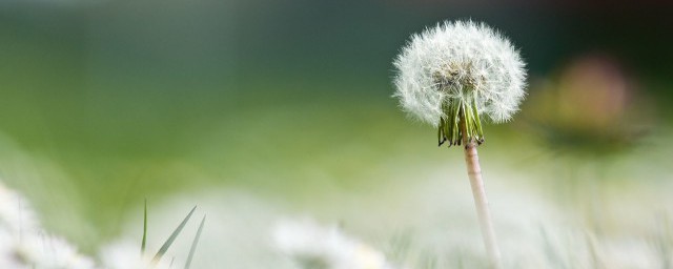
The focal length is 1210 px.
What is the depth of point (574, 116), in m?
0.529
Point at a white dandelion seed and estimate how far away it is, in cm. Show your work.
Position in the image: (460, 78)
Edge pixels: (395, 77), (524, 80)
Apparent size = √((524 − 395)² + (80 − 77)²) = 129 px
True size ≈ 4.4 cm
Distance = focal length × true size ÷ apparent size = 1210 × 4.4 ÷ 129 = 41.3 cm
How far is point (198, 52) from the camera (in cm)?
59.9
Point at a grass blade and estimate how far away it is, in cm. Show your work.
Position in the image: (171, 238)
Edge pixels: (153, 264), (196, 206)
Apparent size = √((196 − 153)² + (264 − 206)²) = 72 px
True size ≈ 2.2 cm
Distance = focal length × true size ÷ apparent size = 1210 × 2.2 ÷ 72 = 37.0 cm
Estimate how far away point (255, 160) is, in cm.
58.6
